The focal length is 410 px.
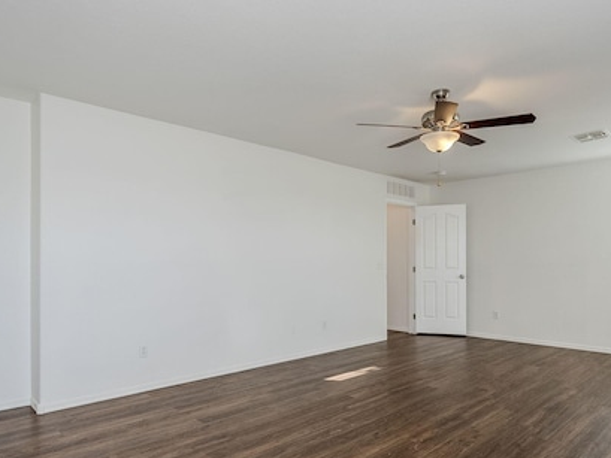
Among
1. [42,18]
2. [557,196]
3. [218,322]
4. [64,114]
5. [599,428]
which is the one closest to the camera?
[42,18]

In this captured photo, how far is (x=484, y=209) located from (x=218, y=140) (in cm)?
466

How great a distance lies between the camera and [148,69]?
310cm

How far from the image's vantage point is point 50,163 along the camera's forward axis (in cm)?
356

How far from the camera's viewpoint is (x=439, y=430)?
9.88 feet

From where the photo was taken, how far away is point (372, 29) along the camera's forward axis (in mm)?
2544

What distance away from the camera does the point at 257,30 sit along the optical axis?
101 inches

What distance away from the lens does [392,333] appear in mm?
7317

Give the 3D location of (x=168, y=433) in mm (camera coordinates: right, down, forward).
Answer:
(-1040, 1552, 2961)

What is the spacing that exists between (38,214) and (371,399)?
342cm

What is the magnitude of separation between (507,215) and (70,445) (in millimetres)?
6547

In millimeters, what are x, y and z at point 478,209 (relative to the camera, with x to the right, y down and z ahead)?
(2971, -311, 7034)

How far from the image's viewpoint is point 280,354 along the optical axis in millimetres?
5139

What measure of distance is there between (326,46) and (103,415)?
3.36 meters

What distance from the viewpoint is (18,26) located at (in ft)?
8.32

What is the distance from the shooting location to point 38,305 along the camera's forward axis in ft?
11.5

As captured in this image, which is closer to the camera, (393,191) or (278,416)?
(278,416)

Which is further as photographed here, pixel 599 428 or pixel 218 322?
pixel 218 322

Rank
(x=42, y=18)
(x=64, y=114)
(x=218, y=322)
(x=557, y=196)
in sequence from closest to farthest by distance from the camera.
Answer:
1. (x=42, y=18)
2. (x=64, y=114)
3. (x=218, y=322)
4. (x=557, y=196)

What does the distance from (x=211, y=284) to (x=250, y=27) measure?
2818 mm

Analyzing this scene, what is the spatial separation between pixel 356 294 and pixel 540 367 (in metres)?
2.56

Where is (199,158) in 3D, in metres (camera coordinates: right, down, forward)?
(-1.17, -0.76, 4.55)

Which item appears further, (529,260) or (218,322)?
(529,260)
